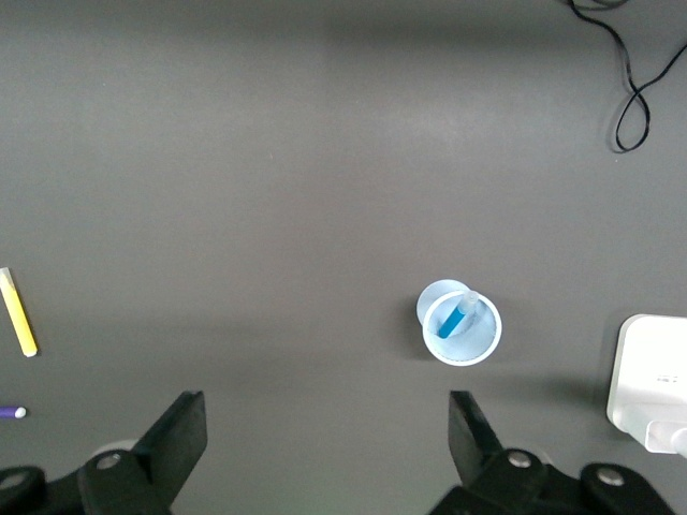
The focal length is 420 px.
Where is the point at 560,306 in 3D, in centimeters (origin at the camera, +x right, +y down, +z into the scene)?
(29.6, 6.5, 57.1)

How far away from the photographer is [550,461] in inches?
23.83

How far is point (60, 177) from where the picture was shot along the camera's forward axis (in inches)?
22.36

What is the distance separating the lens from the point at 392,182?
55.4cm

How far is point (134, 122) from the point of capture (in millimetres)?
554

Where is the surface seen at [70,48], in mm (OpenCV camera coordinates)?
(-364, -277, 542)

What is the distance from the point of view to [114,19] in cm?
53.5

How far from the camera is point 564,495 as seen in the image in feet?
0.32

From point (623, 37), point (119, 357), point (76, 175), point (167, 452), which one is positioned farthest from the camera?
point (119, 357)

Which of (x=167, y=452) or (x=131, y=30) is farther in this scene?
(x=131, y=30)

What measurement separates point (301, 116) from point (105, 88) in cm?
26.4

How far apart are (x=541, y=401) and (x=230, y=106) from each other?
1.955ft

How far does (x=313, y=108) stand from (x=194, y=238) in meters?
0.24

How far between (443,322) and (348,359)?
144 millimetres

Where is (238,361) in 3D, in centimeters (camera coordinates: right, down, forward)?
(-15.5, 14.7, 59.8)

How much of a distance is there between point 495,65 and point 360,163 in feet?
0.69

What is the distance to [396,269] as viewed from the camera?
57.1cm

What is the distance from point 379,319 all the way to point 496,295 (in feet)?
0.54

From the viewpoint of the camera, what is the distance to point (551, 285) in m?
0.57

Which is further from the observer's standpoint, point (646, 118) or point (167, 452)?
point (646, 118)

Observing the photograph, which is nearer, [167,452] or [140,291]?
[167,452]

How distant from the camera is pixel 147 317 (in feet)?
1.95

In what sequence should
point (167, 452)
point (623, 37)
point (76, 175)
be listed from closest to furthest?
point (167, 452) → point (623, 37) → point (76, 175)
